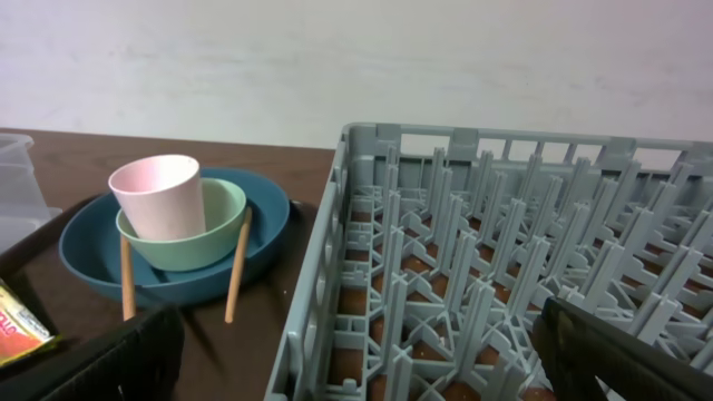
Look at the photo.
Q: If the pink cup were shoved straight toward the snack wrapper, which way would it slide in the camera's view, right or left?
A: left
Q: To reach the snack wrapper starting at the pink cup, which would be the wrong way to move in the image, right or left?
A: right
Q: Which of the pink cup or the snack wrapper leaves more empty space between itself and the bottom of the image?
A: the pink cup
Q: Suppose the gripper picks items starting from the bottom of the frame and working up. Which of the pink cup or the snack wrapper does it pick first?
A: the snack wrapper
